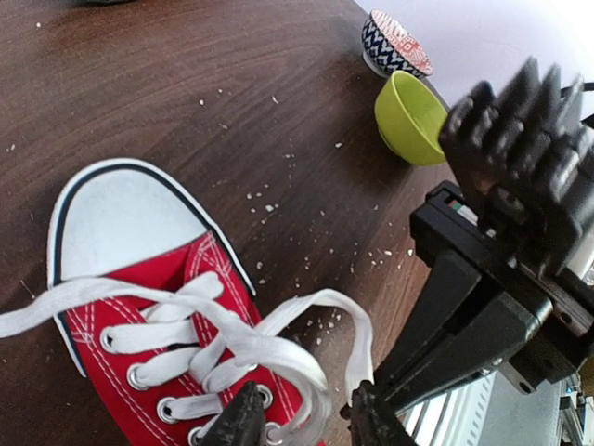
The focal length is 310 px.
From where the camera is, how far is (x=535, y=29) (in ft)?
1.244

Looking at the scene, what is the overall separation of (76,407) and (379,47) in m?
0.421

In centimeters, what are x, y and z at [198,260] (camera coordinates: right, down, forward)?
(-4.3, 1.1, 12.1)

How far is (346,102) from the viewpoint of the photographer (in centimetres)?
30.5

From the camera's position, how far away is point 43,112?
0.131 metres

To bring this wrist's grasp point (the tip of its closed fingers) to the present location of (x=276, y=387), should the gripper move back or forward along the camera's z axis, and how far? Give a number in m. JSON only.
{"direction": "forward", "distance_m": 0.019}

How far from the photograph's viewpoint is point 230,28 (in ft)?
0.810

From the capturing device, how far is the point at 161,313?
0.105m

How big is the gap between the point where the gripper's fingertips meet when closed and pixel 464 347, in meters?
0.056

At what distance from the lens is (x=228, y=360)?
108 millimetres

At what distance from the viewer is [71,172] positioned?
5.34 inches

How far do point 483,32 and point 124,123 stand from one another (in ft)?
1.989

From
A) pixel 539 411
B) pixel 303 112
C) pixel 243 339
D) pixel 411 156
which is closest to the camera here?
pixel 243 339

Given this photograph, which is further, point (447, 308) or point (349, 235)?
point (349, 235)

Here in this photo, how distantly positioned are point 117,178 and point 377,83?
352mm

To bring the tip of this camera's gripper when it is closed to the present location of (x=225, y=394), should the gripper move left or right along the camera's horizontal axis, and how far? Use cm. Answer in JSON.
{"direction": "left", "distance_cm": 3.0}

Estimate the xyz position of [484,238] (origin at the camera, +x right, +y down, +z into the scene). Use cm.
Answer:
(7.0, 0.2, 10.9)

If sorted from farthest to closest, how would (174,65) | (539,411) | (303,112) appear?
(539,411) → (303,112) → (174,65)

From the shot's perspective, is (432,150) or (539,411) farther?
(539,411)

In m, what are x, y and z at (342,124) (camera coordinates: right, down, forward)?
(0.035, -0.102, 0.286)

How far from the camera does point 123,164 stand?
112 mm

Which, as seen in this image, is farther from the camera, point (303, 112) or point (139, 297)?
point (303, 112)

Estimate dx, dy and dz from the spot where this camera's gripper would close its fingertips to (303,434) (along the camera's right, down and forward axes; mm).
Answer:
(-2, 18, 1)

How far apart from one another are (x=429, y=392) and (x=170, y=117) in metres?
0.206

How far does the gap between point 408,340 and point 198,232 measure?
9.6 centimetres

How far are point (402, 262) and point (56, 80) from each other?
30.2 cm

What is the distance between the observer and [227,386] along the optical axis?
0.104 meters
